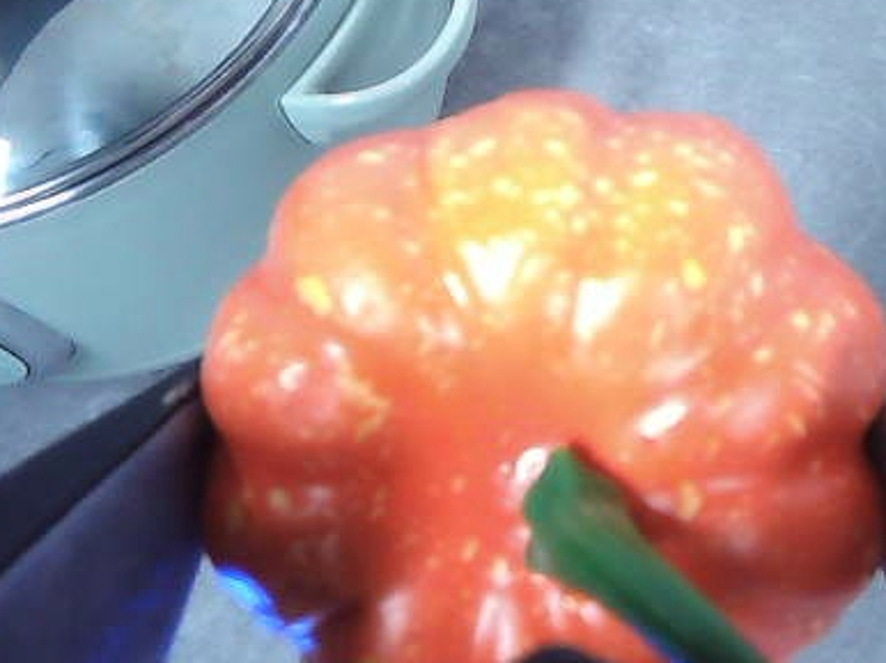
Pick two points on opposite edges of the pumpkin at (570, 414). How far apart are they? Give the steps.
Physical size ≈ 6.6 cm
Edge pixels: (212, 414), (875, 414)
Size in the image = 875 - 212 = 663 px
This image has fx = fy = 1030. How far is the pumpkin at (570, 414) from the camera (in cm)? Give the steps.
Distance = focal length * physical size / size in the image = 1030 * 6.6 / 663 = 10.3 cm
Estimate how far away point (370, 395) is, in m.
0.096
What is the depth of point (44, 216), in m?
0.261
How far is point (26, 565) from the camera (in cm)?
7.2
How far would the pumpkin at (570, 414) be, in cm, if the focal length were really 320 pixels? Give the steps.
Distance = focal length * physical size / size in the image = 320 * 6.6 / 663 = 3.2 cm
